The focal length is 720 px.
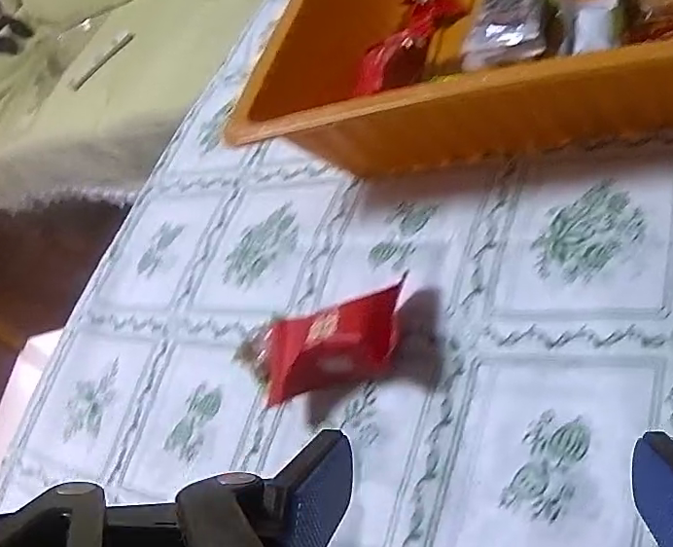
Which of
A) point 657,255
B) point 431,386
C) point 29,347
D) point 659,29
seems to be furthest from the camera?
point 29,347

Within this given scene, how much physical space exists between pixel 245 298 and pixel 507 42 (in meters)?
0.187

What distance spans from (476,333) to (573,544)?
9.6cm

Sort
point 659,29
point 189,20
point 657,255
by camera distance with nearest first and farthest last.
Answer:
point 657,255
point 659,29
point 189,20

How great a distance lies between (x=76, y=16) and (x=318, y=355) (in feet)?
7.463

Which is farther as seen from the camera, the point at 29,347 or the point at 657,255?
the point at 29,347

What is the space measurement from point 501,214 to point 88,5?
7.198 ft

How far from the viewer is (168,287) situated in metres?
0.413

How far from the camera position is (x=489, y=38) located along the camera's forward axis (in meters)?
0.360

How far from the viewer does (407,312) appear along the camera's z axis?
12.12 inches

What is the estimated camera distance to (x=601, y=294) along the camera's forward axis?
26.2cm

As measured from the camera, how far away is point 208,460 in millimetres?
323

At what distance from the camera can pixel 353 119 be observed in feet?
1.000

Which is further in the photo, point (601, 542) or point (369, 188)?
point (369, 188)

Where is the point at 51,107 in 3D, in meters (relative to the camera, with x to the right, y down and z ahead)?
(-0.809, -0.446, 1.879)

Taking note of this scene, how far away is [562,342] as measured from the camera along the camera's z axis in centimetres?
26.1

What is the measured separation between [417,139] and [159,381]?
0.180 metres

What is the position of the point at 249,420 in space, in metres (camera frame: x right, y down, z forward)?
(-0.040, 0.065, 0.323)

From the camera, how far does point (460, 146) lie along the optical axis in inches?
13.14

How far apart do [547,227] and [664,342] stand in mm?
77

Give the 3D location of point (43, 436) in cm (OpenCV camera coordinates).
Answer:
(-17.5, 9.2, 39.5)

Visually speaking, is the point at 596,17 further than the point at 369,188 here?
No

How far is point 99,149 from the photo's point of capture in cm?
170.8
